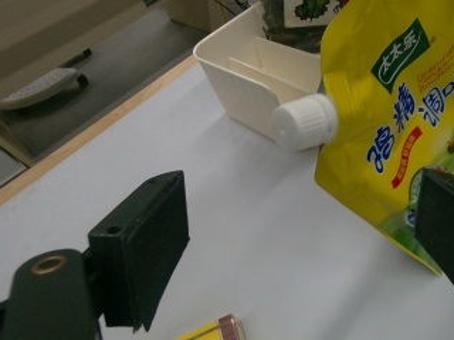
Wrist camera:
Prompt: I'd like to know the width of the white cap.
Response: 2.6 centimeters

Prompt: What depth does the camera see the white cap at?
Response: 11.9 centimeters

